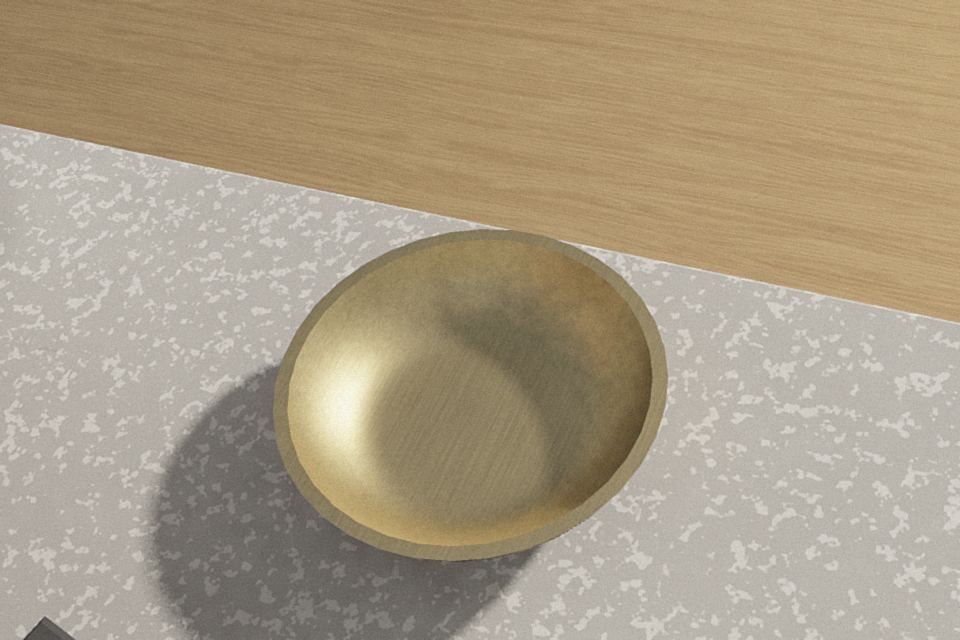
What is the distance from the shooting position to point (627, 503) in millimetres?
274

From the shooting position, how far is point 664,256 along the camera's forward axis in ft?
4.419

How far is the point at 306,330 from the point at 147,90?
138.2 cm

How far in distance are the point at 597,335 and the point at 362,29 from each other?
1376 mm

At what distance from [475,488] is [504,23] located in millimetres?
1360

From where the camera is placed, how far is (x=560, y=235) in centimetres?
138.1

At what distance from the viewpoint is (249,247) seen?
328mm

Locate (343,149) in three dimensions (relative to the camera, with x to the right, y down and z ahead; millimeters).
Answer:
(-148, -185, 1495)

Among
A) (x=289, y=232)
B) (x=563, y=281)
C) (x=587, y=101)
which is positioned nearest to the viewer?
(x=563, y=281)

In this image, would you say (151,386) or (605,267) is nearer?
(605,267)

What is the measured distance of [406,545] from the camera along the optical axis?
253mm

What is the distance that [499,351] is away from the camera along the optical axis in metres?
0.295

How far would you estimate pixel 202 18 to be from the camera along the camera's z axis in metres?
1.662

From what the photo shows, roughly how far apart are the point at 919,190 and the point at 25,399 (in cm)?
118.1

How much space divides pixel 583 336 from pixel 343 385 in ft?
0.169

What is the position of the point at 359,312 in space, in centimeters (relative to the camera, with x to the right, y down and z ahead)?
(-2.6, -0.2, 29.4)

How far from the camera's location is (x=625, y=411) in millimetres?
274

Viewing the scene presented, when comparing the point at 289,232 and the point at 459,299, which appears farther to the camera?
the point at 289,232

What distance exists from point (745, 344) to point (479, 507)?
0.068 metres

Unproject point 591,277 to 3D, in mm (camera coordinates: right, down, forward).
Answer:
(23, -9, 287)

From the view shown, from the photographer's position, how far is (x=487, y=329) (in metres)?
0.298

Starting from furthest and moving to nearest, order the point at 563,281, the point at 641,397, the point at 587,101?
1. the point at 587,101
2. the point at 563,281
3. the point at 641,397
